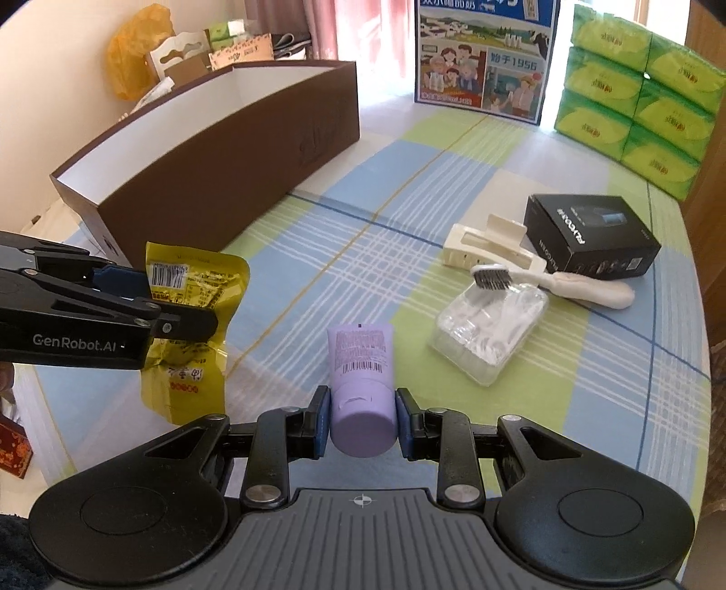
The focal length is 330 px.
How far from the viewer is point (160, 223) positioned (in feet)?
0.775

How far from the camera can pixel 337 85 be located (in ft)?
1.092

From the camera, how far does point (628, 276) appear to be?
0.246m

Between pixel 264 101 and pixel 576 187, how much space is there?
377 mm

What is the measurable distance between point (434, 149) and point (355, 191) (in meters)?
0.142

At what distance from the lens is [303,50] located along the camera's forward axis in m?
1.222

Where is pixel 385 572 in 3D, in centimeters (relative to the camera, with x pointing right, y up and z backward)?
(0.4, -3.8, -3.9)

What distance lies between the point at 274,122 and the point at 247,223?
0.345ft

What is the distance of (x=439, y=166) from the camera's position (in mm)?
372

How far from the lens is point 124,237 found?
0.211 m

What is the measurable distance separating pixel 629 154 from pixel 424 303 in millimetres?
464

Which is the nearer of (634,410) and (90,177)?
(634,410)

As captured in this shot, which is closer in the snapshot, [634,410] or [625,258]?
[634,410]

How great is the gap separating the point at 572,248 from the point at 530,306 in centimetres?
6.8

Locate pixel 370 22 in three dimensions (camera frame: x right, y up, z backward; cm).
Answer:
(6.9, 130.0, -113.1)

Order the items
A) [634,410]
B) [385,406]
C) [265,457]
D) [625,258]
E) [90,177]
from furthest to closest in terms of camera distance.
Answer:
[90,177] > [625,258] > [634,410] > [385,406] > [265,457]

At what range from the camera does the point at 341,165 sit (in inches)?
15.13

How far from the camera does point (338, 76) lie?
12.88 inches

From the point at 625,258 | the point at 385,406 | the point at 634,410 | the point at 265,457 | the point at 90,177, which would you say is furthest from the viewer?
the point at 90,177

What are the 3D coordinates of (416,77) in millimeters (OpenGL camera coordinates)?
(103, 392, -471)

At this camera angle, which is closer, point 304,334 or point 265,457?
point 265,457

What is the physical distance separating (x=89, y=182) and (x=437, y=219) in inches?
17.29

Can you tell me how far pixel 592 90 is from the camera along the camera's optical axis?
1.145 ft
